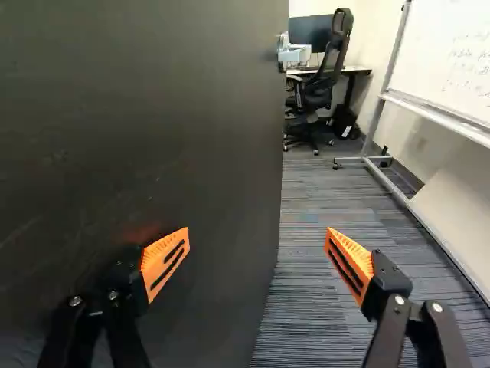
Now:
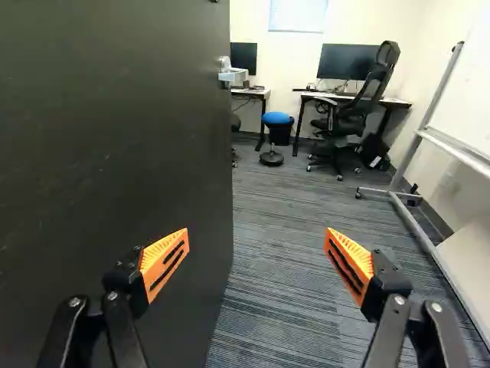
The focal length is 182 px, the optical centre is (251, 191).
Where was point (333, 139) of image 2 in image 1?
[304, 115]
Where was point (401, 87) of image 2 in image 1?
[359, 54]
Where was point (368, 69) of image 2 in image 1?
[326, 39]
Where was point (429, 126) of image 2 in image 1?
[390, 88]
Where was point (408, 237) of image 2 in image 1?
[385, 196]
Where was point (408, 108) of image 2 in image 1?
[369, 74]
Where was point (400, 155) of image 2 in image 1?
[368, 121]
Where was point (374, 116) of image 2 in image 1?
[339, 87]
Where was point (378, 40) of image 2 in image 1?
[331, 9]
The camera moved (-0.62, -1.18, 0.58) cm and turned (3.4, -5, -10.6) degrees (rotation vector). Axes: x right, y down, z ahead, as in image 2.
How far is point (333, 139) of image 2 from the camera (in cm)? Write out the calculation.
In image 1: (304, 115)
Lens distortion: small
Without the rotation = (304, 115) rotated by (-3.4, 5, 10.6) degrees = (333, 138)
Shift in y = 138 - 139 = -1 px, too small to triangulate
Estimated depth: about 208.9 cm
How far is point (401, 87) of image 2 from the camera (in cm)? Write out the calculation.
In image 1: (359, 54)
Lens distortion: small
Without the rotation = (359, 54) rotated by (-3.4, 5, 10.6) degrees = (400, 86)
Shift in x = 400 - 401 = -1 px, too small to triangulate
Estimated depth: about 228.6 cm
